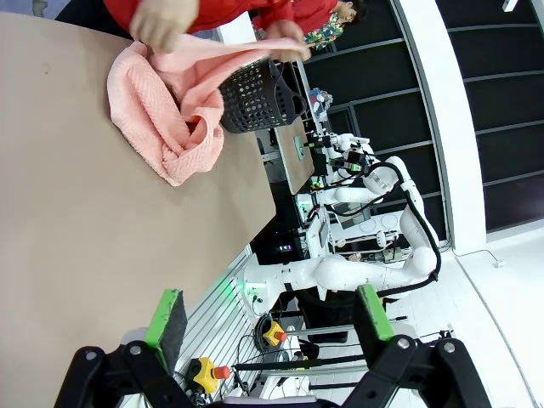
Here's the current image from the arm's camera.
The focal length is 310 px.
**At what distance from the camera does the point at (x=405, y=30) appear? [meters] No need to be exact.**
3.9

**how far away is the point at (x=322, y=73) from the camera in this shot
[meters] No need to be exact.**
4.5

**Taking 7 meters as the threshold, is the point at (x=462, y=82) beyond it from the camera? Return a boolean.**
False

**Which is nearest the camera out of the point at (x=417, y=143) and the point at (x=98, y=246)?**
point at (x=98, y=246)

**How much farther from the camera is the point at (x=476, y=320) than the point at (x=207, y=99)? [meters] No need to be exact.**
2.2

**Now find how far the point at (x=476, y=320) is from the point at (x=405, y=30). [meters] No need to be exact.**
4.2

